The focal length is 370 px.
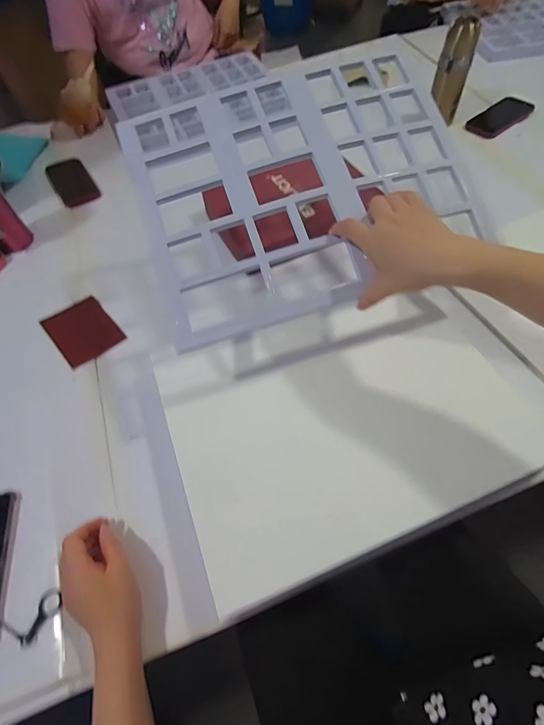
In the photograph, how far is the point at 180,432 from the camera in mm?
465

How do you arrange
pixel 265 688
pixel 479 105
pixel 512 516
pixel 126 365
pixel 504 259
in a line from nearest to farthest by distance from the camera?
pixel 504 259, pixel 265 688, pixel 126 365, pixel 479 105, pixel 512 516

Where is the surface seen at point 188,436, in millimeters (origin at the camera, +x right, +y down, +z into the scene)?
(-105, 93, 459)

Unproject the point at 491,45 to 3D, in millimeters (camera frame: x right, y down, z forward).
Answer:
(629, -909, 1050)

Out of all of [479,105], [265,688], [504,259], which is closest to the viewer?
[504,259]

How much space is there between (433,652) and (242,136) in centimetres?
69.5

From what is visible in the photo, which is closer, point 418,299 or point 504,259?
point 504,259

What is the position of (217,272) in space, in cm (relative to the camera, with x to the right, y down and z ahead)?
(-10.2, -17.1, 69.1)

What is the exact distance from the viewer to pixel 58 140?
39.13 inches

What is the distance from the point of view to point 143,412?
55.8 centimetres

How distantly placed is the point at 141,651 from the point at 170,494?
0.17 metres

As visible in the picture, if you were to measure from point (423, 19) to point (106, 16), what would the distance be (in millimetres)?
1065

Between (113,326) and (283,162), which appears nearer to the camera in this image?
(283,162)

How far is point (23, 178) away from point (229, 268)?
58.6 centimetres

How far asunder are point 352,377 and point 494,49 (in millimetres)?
1183

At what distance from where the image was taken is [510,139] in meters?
0.84

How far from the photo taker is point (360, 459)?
432 mm

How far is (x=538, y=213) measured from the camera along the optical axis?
2.299ft

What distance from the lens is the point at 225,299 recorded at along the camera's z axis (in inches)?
26.38

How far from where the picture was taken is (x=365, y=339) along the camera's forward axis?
20.67 inches

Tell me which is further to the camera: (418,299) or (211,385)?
(418,299)

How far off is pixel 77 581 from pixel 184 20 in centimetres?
146.4

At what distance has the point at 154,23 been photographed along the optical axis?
1081 mm
